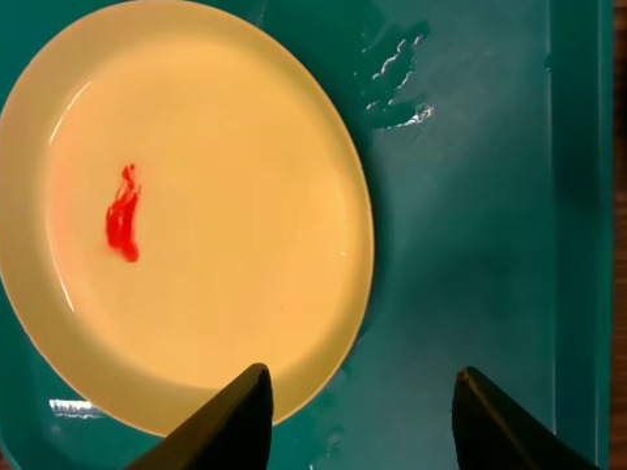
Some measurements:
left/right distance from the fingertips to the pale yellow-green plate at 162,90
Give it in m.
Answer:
0.090 to the left
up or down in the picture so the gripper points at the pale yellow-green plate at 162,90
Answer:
up
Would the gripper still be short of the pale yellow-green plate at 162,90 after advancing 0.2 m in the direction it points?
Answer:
No.
